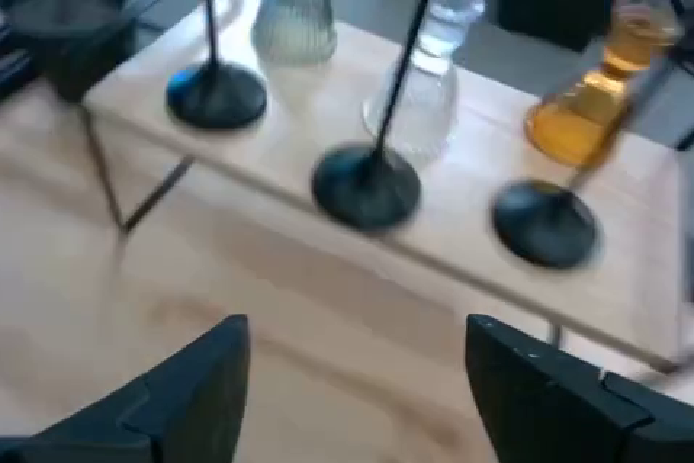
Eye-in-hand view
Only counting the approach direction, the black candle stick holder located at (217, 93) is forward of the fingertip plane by 22.7 centimetres.
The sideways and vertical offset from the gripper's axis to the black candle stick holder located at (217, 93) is 8.0 centimetres to the left and 5.1 centimetres up.
